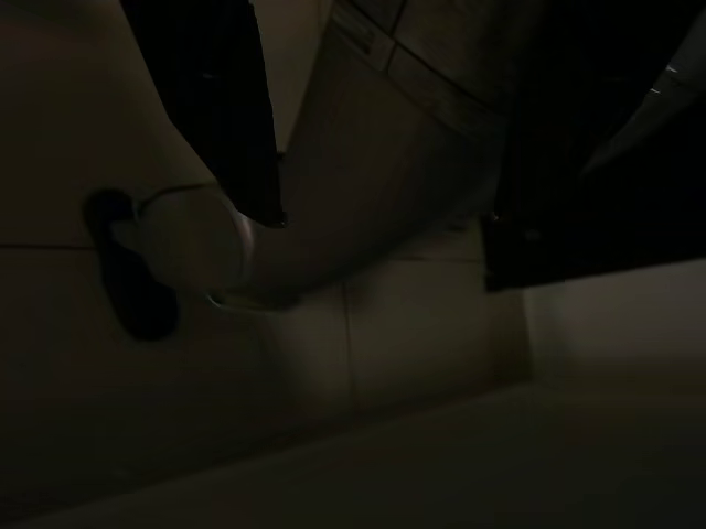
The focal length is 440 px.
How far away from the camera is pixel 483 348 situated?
2.739 feet

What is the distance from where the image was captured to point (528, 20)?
6.8 cm

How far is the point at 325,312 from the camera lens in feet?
2.119

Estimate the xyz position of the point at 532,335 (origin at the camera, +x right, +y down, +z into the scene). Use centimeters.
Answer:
(35.6, 12.7, 86.7)

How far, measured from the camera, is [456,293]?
815mm

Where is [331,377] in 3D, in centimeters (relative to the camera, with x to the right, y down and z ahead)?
(-3.2, 15.4, 63.6)

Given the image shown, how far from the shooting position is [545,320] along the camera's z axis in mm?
849

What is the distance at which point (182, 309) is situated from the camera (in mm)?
531

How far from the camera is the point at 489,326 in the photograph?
0.849 meters

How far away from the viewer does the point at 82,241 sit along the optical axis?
1.593 feet

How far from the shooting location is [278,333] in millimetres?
599
